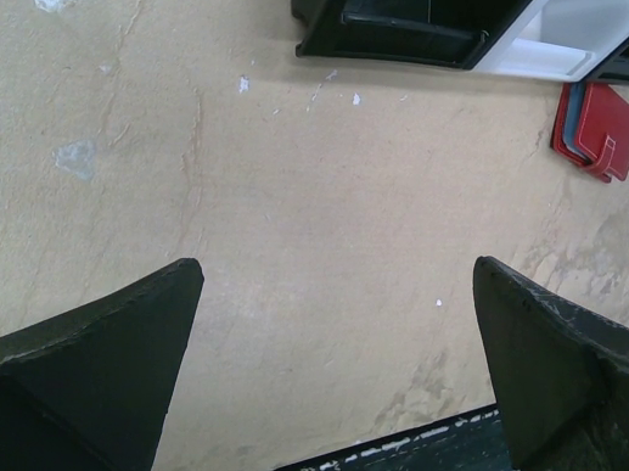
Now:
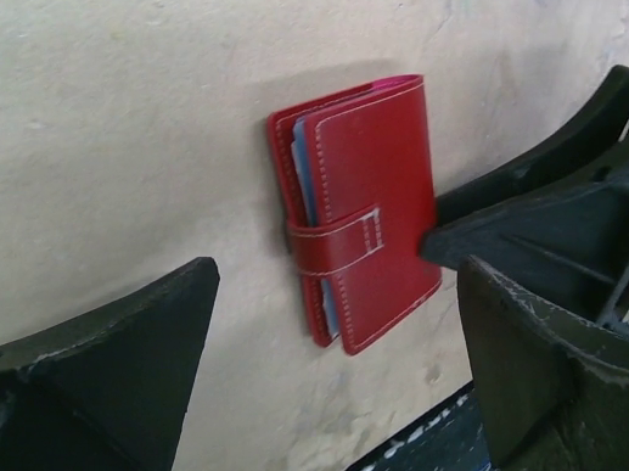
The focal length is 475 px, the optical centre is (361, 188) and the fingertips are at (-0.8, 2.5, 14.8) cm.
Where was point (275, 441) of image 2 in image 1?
[402, 381]
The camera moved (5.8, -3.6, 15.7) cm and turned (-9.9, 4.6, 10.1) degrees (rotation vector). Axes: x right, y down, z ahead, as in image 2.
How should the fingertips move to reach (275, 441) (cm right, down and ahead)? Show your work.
In image 1: (402, 381)
Lens distortion: small
With the camera's turn undone = (402, 381) rotated by (9.9, -4.6, -10.1) degrees = (387, 284)
Disparity in y = 284 - 441 = -157 px
Pixels from centre = 284 - 188 = 96 px
Depth = (focal length * move down - pixels from centre * move ahead) / disparity = (475 * (-3.6) - 96 * 15.7) / (-157) = (-1710 - 1507.2) / (-157) = -3217.2 / (-157) = 20.5 cm
Right of the camera = (x - centre x) * depth / focal length = (275 - 361) * 20.5 / 475 = -3.7 cm
Down from the camera = (y - centre y) * depth / focal length = (441 - 188) * 20.5 / 475 = 10.9 cm
From the fingertips = (right, down, depth) - fingertips = (-3.7, 10.9, 20.5) - (-0.8, 2.5, 14.8) = (-2.9, 8.4, 5.7) cm
Is that point where the fingertips would close? no
